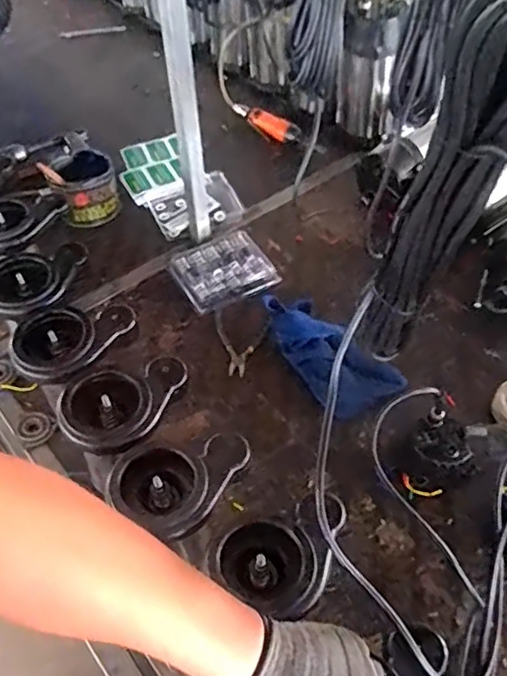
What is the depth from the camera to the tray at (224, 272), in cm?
108.3
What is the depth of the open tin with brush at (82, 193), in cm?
119.9
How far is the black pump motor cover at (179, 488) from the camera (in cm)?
68.0
